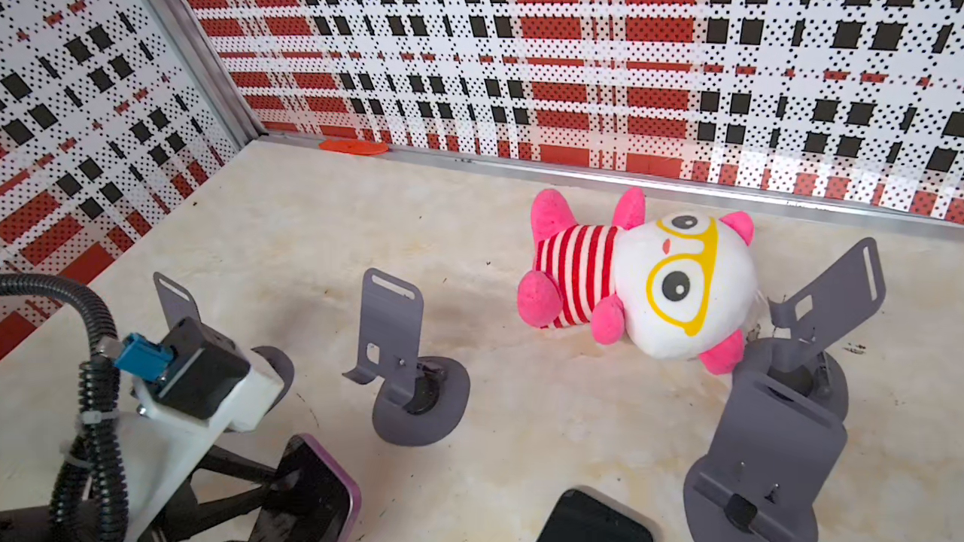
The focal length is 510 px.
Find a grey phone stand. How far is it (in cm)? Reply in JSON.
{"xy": [430, 409], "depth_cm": 42.5}
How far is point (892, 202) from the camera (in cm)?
51.2
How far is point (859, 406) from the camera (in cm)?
37.5
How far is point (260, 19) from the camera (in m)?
0.66
